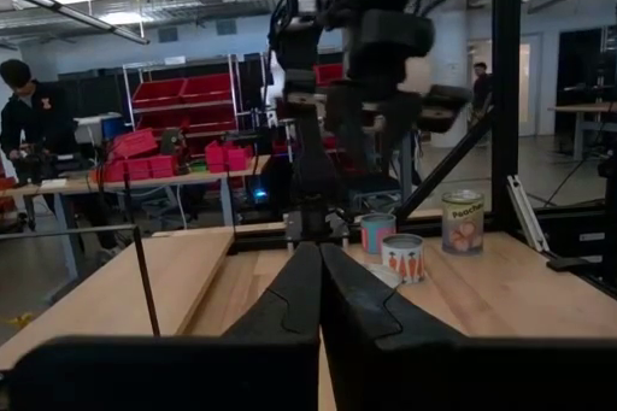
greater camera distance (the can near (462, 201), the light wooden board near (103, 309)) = can
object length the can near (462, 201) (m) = 0.110
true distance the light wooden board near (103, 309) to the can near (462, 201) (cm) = 56.4
